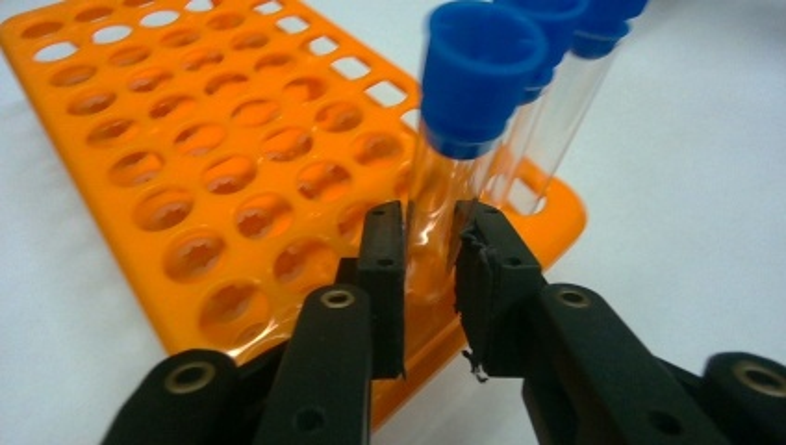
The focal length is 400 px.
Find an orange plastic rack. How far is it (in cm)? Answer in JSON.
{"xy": [227, 115], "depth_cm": 15.1}
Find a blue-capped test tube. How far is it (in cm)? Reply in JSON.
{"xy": [486, 43], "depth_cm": 5.7}
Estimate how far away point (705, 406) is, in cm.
5.7
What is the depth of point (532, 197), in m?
0.125
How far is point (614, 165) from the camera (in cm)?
20.8
